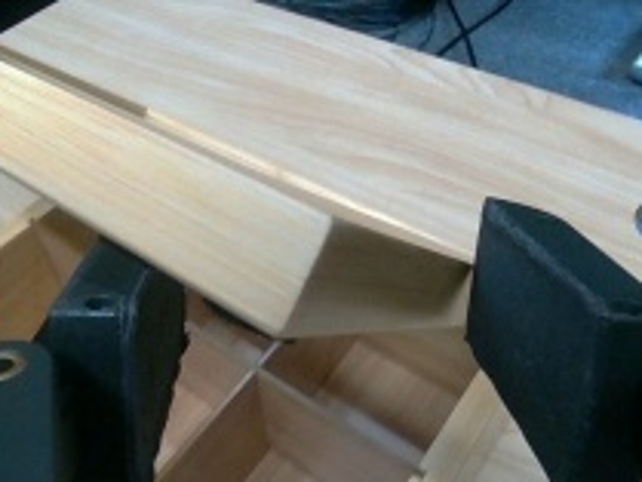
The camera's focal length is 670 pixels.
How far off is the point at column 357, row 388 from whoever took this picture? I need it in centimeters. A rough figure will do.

It's roughly 32 cm from the lens.

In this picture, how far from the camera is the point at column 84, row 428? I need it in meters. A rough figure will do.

Close to 0.07 m.

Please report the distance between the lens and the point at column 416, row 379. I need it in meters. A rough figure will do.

0.32 m.

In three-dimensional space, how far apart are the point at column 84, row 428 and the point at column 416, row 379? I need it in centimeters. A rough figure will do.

Somewhere around 26 cm.

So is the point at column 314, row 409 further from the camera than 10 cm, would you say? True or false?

True

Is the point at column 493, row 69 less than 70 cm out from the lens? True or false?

False

